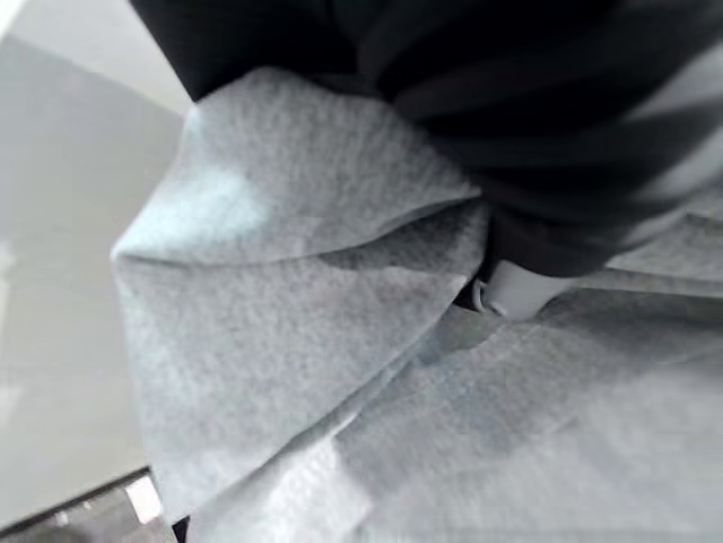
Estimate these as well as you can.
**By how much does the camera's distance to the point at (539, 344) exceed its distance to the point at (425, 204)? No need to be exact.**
34 millimetres

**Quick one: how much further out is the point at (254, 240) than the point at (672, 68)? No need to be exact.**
34 millimetres

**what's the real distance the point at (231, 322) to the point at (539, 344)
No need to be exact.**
90 millimetres

